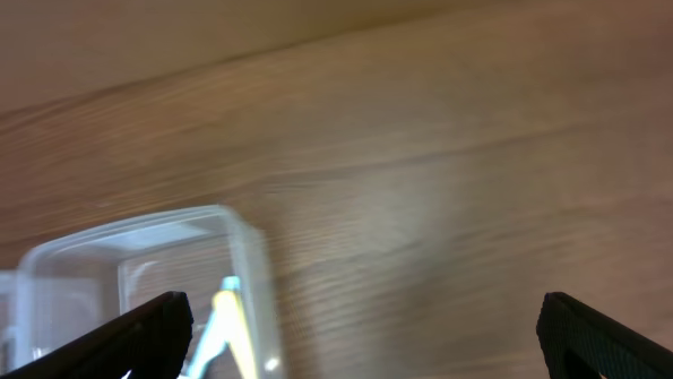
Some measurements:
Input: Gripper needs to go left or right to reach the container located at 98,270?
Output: Left, judging by the image.
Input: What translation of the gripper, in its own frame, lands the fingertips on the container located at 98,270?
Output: Move the gripper 27.9 centimeters left, 18.0 centimeters down and 23.8 centimeters forward.
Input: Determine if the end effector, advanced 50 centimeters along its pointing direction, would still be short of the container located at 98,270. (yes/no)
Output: No
